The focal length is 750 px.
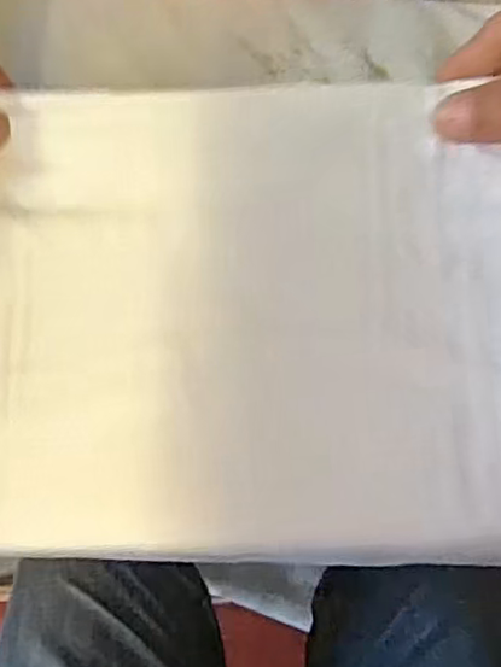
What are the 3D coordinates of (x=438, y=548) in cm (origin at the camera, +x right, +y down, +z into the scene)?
(7.9, 9.1, 31.9)

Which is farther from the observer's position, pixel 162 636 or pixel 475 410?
pixel 162 636

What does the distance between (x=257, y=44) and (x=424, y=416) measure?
12.63 inches

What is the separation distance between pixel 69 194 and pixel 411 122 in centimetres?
15.5

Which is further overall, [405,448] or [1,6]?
[1,6]

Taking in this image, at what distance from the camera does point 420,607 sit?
590 mm

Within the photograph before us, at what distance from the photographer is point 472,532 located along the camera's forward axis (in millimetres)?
317

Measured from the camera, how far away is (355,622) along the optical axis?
584mm

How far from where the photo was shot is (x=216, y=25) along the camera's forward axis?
0.53 meters

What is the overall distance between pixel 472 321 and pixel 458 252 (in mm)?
31

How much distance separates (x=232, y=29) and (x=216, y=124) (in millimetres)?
237

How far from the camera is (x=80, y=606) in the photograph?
0.55 meters

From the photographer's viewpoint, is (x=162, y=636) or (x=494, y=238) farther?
(x=162, y=636)

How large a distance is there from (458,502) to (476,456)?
2.1 cm

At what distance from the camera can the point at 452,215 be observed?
340 mm

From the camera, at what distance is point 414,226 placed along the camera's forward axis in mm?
338

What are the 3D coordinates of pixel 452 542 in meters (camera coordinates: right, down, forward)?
(0.084, 0.088, 0.318)

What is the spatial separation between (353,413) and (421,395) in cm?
3.0

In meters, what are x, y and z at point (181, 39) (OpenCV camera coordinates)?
(-0.048, -0.201, 0.523)

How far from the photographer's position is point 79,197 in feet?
1.08

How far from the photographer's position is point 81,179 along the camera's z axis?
328 mm
